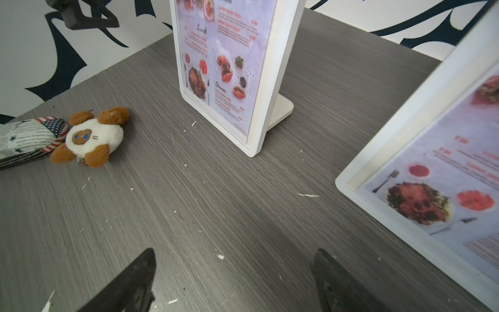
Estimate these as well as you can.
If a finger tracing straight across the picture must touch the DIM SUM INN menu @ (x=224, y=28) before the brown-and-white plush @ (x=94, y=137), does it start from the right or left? right
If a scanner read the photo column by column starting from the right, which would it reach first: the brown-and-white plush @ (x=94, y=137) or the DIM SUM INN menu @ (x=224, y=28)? the DIM SUM INN menu
